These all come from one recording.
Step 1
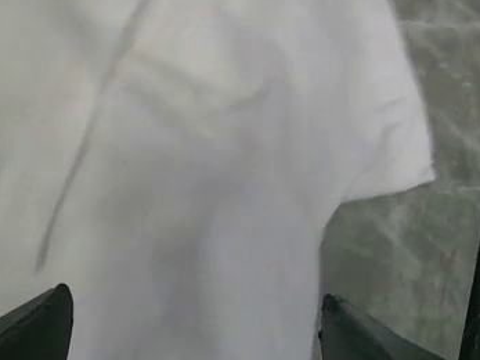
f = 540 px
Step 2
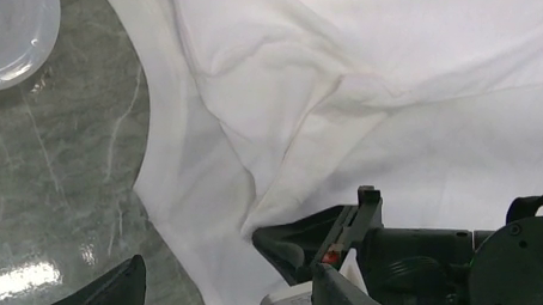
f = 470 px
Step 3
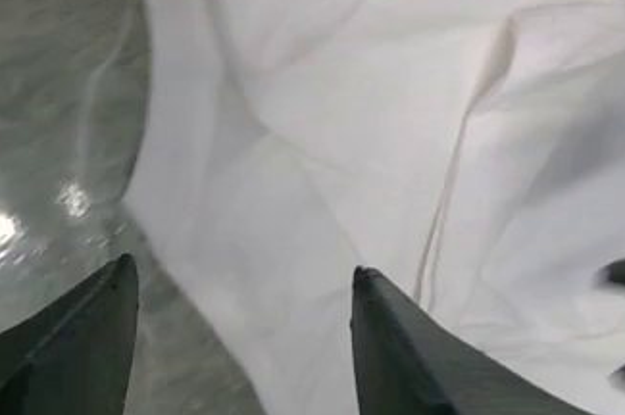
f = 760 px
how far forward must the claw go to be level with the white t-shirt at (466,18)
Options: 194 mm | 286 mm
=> 194 mm
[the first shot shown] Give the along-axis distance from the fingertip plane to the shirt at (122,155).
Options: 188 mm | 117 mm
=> 117 mm
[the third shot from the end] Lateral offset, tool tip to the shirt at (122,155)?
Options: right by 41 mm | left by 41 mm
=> left by 41 mm
